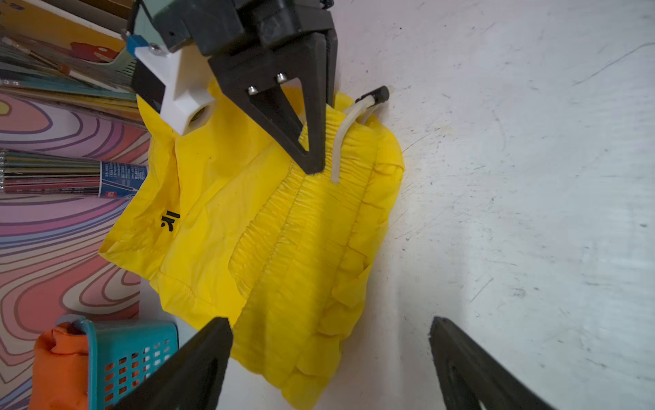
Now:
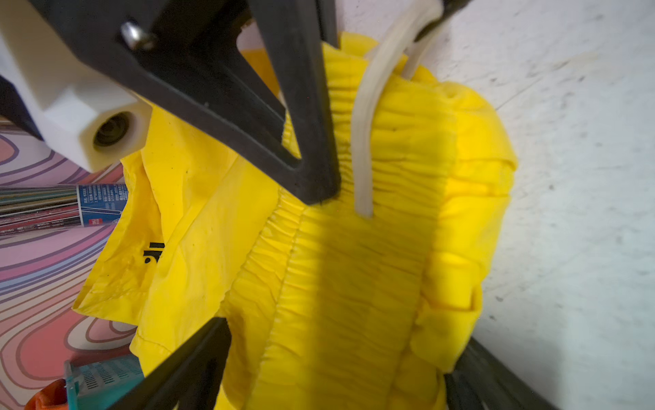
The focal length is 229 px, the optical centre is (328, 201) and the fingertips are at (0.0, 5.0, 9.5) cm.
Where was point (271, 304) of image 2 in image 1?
[278, 226]
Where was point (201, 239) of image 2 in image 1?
[225, 200]
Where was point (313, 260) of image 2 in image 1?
[307, 200]
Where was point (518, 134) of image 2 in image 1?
[420, 157]
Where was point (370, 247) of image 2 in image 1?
[335, 197]
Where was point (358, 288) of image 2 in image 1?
[328, 214]
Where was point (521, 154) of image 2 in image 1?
[421, 166]
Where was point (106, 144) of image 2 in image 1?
[191, 123]
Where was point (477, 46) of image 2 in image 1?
[406, 113]
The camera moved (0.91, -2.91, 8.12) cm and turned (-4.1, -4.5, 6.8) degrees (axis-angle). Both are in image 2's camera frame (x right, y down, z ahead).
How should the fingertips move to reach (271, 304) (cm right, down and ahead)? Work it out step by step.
Same point in image 1: (278, 226)
Lens distortion: small
Without the rotation = (278, 226) rotated by (4.1, 4.5, -6.8) degrees = (299, 214)
Parallax in y = 214 − 304 = -90 px
Pixels from centre = 214 − 201 = 13 px
Depth = (focal length × move down − pixels from centre × move ahead) / parallax = (229 × (-2.91) − 13 × 8.12) / (-90) = (-666.39 − 105.56) / (-90) = -771.95 / (-90) = 8.6 cm
Right of the camera ≈ -2.1 cm
Down from the camera ≈ 3.6 cm
Offset = (right, down, depth) − fingertips = (-2.1, 3.6, 8.6) − (0.0, 5.0, 9.5) = (-2.1, -1.4, -0.9) cm
Is that point where the fingertips would close? maybe
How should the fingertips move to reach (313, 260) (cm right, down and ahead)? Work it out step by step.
Same point in image 1: (307, 200)
Lens distortion: small
Without the rotation = (307, 200) rotated by (4.1, 4.5, -6.8) degrees = (324, 185)
Parallax in y = 185 − 260 = -75 px
Pixels from centre = 185 − 201 = -16 px
Depth = (focal length × move down − pixels from centre × move ahead) / parallax = (229 × (-2.91) − (-16) × 8.12) / (-75) = (-666.39 − (-129.92)) / (-75) = -536.47 / (-75) = 7.2 cm
Right of the camera = (x − centre x) × depth / focal length = (313 − 328) × 7.2 / 229 = -0.5 cm
Down from the camera = (y − centre y) × depth / focal length = (260 − 201) × 7.2 / 229 = 1.9 cm
Offset = (right, down, depth) − fingertips = (-0.5, 1.9, 7.2) − (0.0, 5.0, 9.5) = (-0.5, -3.1, -2.3) cm
Is that point where the fingertips would close? no
